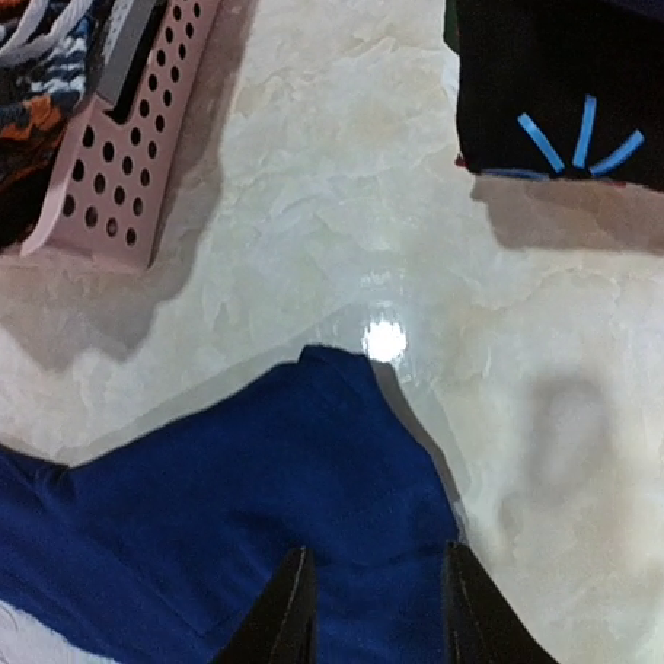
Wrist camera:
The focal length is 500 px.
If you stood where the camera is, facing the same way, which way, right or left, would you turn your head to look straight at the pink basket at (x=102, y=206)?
Left
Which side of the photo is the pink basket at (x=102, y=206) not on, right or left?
Right
